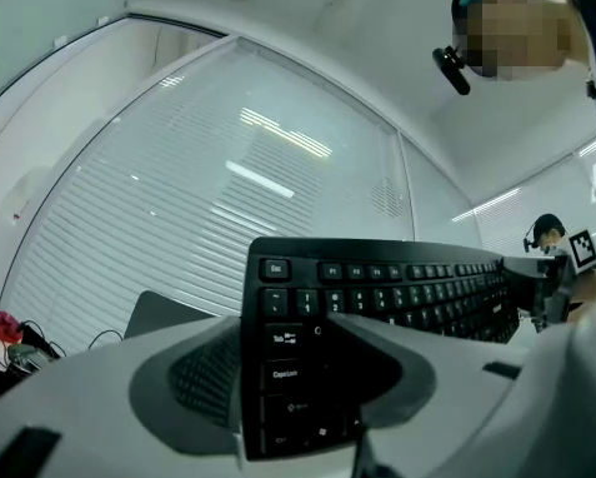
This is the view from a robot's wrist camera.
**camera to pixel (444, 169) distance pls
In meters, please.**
1.323

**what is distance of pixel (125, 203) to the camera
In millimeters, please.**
325

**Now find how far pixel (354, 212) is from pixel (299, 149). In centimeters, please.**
30.2

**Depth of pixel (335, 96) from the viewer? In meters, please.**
0.955

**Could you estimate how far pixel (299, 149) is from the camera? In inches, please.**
25.2

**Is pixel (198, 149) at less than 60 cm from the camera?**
Yes.

